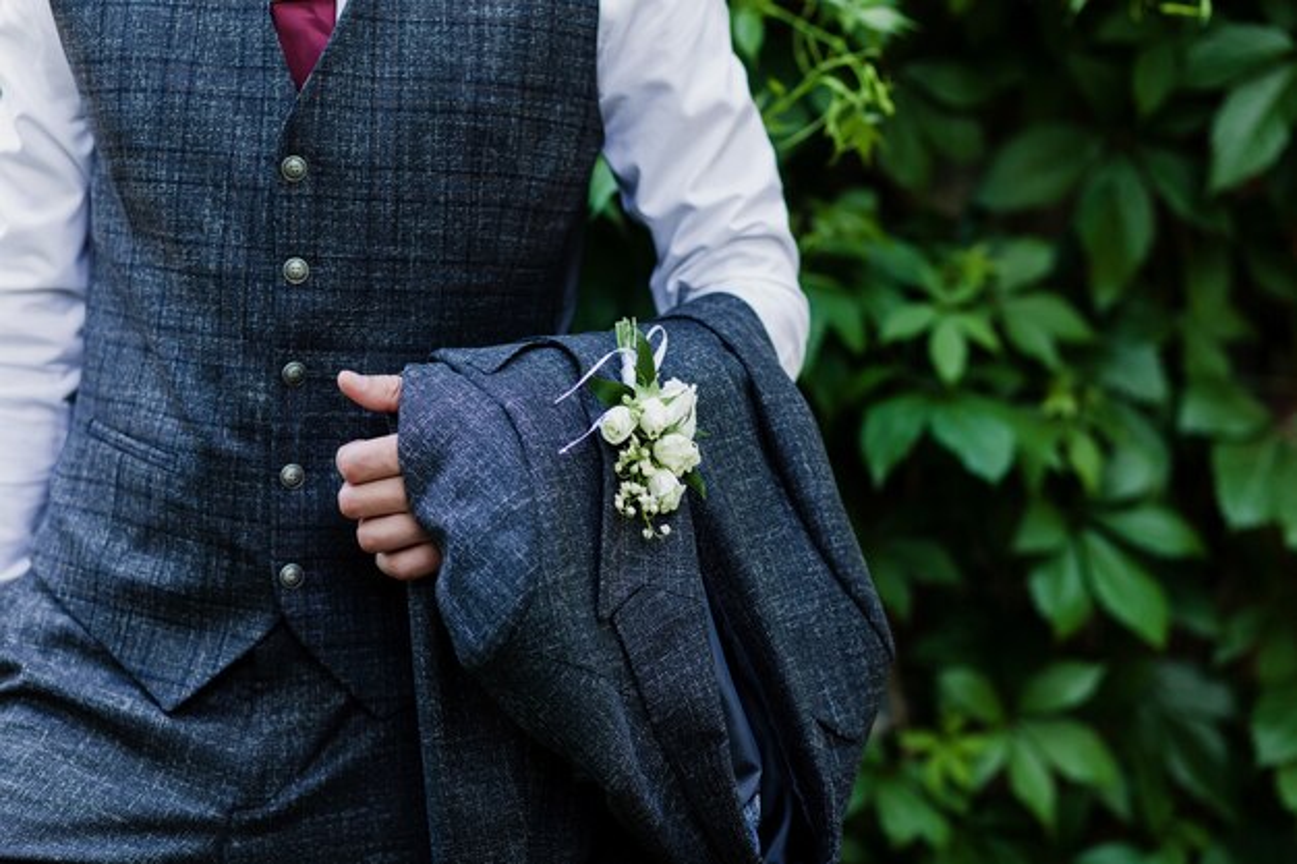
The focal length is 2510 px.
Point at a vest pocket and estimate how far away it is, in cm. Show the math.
Position in the image: (131, 446)
Endpoints: (90, 425), (175, 467)
Size in the image = sqrt((175 - 90)^2 + (467 - 425)^2) = 95 px
Actual size: about 5.7 cm
Distance = focal length * actual size / size in the image = 2510 * 5.7 / 95 = 150.6 cm
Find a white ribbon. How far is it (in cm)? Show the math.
Position in the image: (624, 376)
Endpoints: (560, 454), (666, 328)
Size in the image = sqrt((666 - 560)^2 + (454 - 328)^2) = 165 px
Actual size: about 9.5 cm
Distance = focal length * actual size / size in the image = 2510 * 9.5 / 165 = 144.5 cm
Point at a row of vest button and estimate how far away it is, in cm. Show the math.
Position in the image: (293, 367)
Endpoints: (293, 587), (297, 156)
Size in the image = sqrt((297 - 293)^2 + (587 - 156)^2) = 431 px
Actual size: about 25.5 cm
Distance = focal length * actual size / size in the image = 2510 * 25.5 / 431 = 148.5 cm
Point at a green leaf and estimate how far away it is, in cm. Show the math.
Position in the image: (1115, 226)
Endpoints: (1109, 301), (1119, 158)
Size in the image = sqrt((1119 - 1109)^2 + (301 - 158)^2) = 143 px
Actual size: about 12.1 cm
Distance = focal length * actual size / size in the image = 2510 * 12.1 / 143 = 212.4 cm
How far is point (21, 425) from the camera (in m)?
1.58
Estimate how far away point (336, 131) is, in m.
1.48
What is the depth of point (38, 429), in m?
1.59
